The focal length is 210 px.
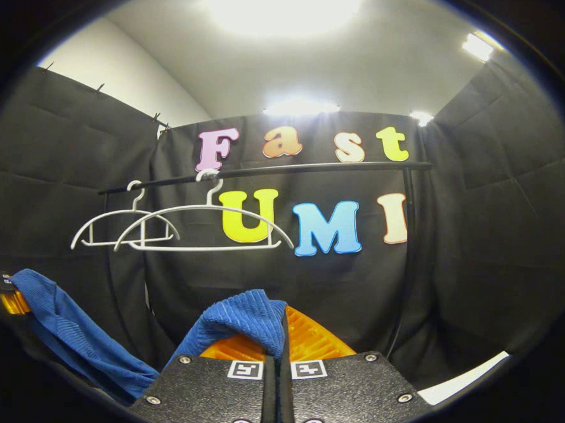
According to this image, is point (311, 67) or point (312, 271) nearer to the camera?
point (312, 271)

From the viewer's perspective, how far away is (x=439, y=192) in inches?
35.39

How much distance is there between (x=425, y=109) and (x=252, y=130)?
2.936m

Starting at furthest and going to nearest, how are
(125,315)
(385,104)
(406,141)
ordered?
1. (385,104)
2. (406,141)
3. (125,315)

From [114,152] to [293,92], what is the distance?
8.192ft

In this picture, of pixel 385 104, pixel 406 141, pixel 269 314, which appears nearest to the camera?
pixel 269 314

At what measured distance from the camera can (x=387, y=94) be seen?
216.4cm

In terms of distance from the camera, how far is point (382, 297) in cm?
87.8

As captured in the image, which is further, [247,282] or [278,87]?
[278,87]

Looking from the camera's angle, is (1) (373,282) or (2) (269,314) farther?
(1) (373,282)

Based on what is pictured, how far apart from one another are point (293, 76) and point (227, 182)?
2.121 m

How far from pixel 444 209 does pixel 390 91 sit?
236.9cm

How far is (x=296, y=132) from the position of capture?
118.1cm

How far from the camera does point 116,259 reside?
75.5 cm

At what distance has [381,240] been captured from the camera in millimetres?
962

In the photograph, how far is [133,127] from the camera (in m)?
0.995

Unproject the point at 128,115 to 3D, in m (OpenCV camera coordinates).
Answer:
(-1.050, -0.759, 0.941)

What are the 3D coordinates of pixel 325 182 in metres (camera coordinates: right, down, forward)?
(0.236, -0.179, 1.080)

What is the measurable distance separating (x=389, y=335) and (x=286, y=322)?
1166 mm

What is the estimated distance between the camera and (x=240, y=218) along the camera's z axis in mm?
1004

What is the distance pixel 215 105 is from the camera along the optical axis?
2725 mm

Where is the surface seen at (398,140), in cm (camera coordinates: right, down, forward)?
(75.1, -51.9, 108.6)

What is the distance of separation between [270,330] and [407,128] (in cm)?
150.9
